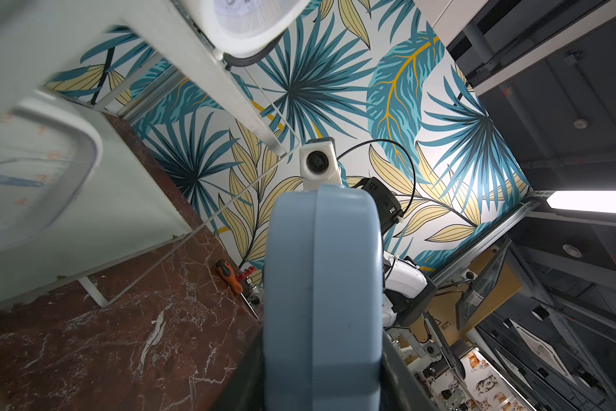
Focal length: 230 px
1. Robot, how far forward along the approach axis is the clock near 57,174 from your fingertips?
0.072 m.
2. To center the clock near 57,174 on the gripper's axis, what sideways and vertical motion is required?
Left: 0.162 m, up: 0.040 m.
